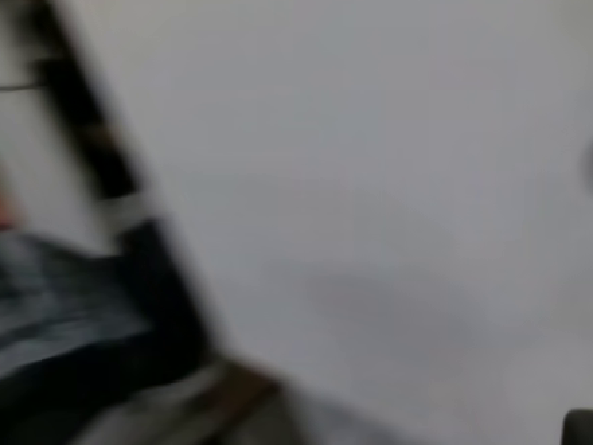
Give me the range from the camera to point (x=246, y=118).
A) 1107 mm B) 624 mm C) 351 mm D) 1964 mm
B) 624 mm
Of the two, point (x=335, y=94) and point (x=503, y=145), which is closest to the camera?
A) point (x=335, y=94) B) point (x=503, y=145)
B) point (x=503, y=145)
Report the point-to-point distance between point (x=496, y=339) and point (x=335, y=94).
A) 188 mm B) 108 mm
A) 188 mm
What depth would a depth sensor at the camera report for point (x=496, y=339)?
A) 247 mm B) 519 mm
B) 519 mm
How far away does point (x=370, y=190) sit from the point where this was shot?
A) 269 mm B) 1107 mm C) 546 mm D) 132 mm
C) 546 mm
Is the gap between the camera and point (x=209, y=11) smaller than 1000 mm?
A) No B) Yes
B) Yes
Estimate the true distance between point (x=503, y=145) and point (x=381, y=194).
A) 259 mm B) 121 mm
B) 121 mm
